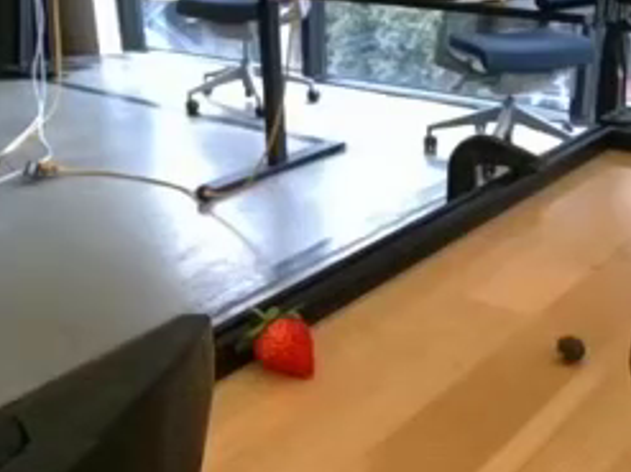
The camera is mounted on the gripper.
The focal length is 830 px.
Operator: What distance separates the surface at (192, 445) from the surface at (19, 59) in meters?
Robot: 3.90 m
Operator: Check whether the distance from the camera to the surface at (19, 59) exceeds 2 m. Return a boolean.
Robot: True
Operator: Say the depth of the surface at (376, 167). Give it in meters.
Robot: 3.08 m
